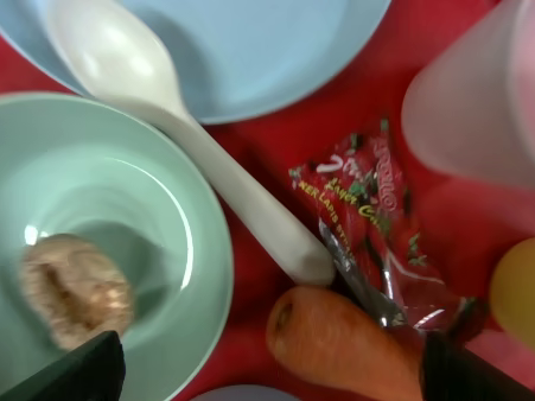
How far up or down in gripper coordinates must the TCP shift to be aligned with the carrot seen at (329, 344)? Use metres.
Down by 0.044 m

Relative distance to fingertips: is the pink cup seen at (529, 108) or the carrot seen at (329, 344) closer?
The carrot

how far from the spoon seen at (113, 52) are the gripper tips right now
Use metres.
0.118 m

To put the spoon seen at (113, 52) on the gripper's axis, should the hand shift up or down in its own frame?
Up

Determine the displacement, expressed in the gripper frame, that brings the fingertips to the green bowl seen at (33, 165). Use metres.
Left by 0.099 m, up by 0.021 m, forward by 0.080 m

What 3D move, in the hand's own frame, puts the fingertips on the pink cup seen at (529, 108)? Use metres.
Right by 0.075 m, up by 0.051 m, forward by 0.043 m

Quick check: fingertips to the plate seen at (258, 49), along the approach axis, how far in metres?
0.122 m

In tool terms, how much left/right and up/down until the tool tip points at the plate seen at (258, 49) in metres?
Left by 0.008 m, up by 0.063 m

